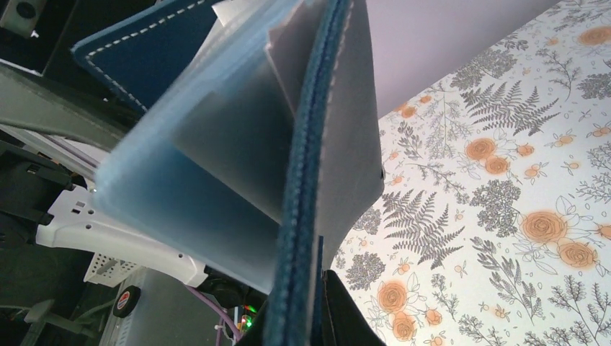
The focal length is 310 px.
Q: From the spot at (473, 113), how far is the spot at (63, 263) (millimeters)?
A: Straight line: 2320 mm.
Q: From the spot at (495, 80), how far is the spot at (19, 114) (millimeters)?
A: Straight line: 603 mm.
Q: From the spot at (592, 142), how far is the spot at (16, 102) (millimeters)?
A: Straight line: 519 mm.
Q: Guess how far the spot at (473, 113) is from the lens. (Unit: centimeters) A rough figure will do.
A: Somewhere near 50 cm.
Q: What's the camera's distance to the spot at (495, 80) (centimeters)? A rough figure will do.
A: It's roughly 52 cm from the lens.
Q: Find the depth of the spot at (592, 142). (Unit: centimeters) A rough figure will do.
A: The depth is 37 cm.
